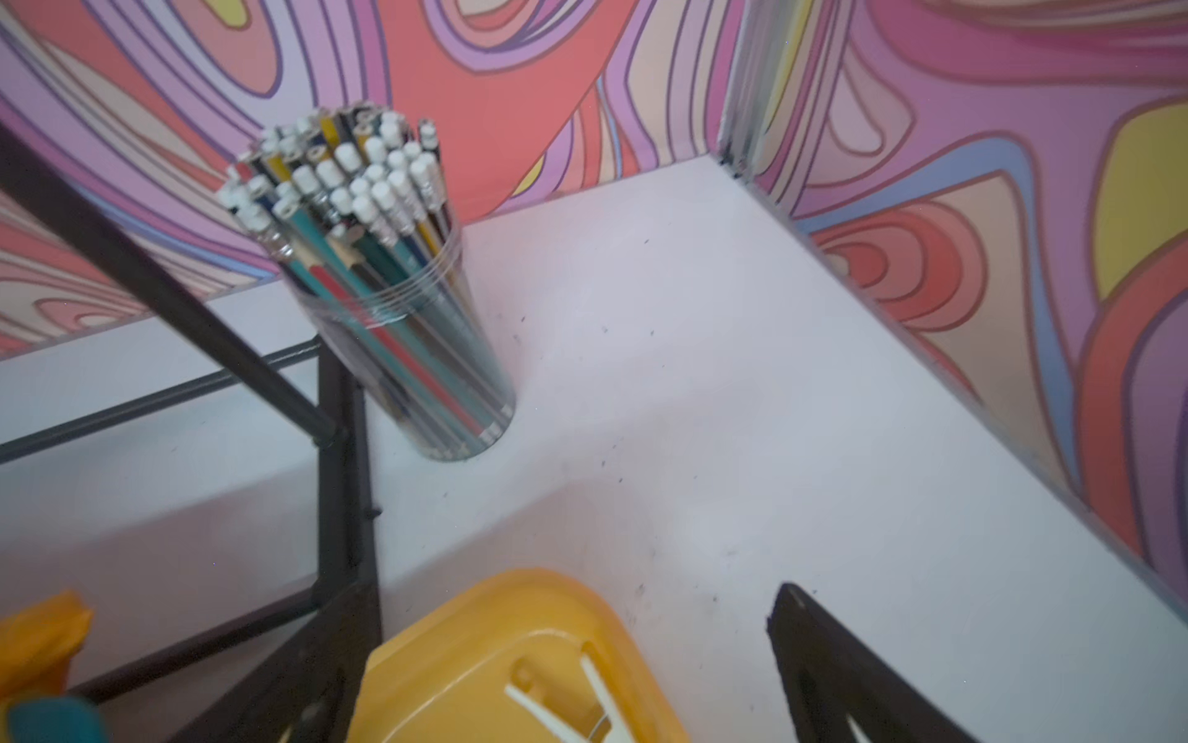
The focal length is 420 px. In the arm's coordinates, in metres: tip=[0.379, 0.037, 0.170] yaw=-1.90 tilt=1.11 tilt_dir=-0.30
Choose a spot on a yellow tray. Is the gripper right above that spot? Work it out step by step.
Yellow tray: pixel (517, 630)
Spot straight below the gripper: (593, 663)
Error right in the image ~ -0.041 m
Error up in the image ~ 0.014 m
Image right, in the arm's axes = (cos(yaw), sin(yaw)) = (cos(-1.90), sin(-1.90)) = (-0.323, -0.946)
Image up, in the arm's axes = (-sin(yaw), cos(yaw)) = (0.946, -0.323)
Move = error right * image right + error up * image up = -0.041 * (-0.323, -0.946) + 0.014 * (0.946, -0.323) = (0.026, 0.034) m
Target = tip + move = (0.379, 0.037) + (0.026, 0.034) = (0.405, 0.071) m
Length of the move = sqrt(0.026**2 + 0.034**2) = 0.043 m
Lined up (within 0.02 m)? 0.043 >= 0.02, so no
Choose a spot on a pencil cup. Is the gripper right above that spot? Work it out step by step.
Pencil cup: pixel (406, 338)
Spot straight below the gripper: (593, 663)
Error right in the image ~ -0.084 m
Error up in the image ~ 0.114 m
Image right, in the arm's axes = (cos(yaw), sin(yaw)) = (cos(-1.90), sin(-1.90)) = (-0.323, -0.946)
Image up, in the arm's axes = (-sin(yaw), cos(yaw)) = (0.946, -0.323)
Move = error right * image right + error up * image up = -0.084 * (-0.323, -0.946) + 0.114 * (0.946, -0.323) = (0.135, 0.043) m
Target = tip + move = (0.379, 0.037) + (0.135, 0.043) = (0.514, 0.080) m
Length of the move = sqrt(0.135**2 + 0.043**2) = 0.142 m
Lined up (within 0.02 m)? 0.142 >= 0.02, so no
